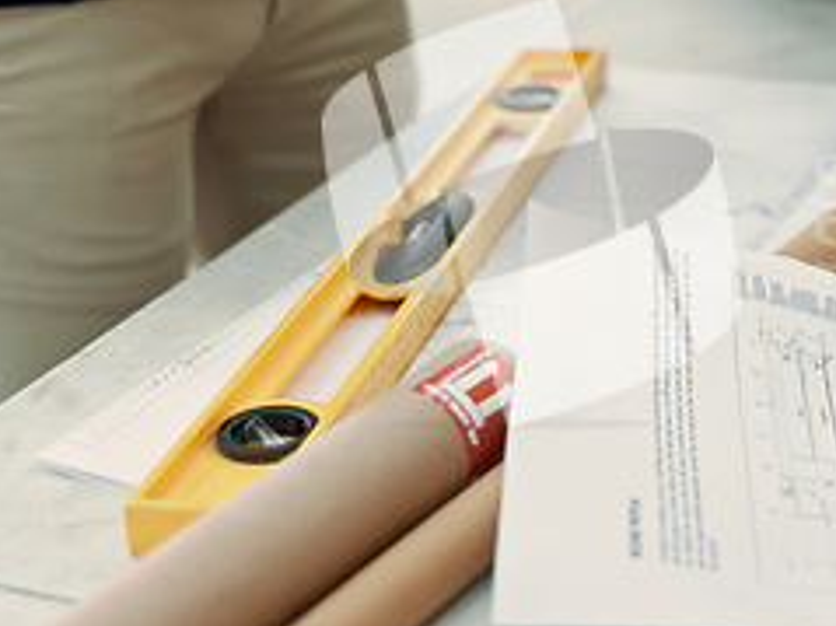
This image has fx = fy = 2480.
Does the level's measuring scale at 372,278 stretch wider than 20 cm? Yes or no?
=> No
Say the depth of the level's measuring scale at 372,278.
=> 134.9 cm
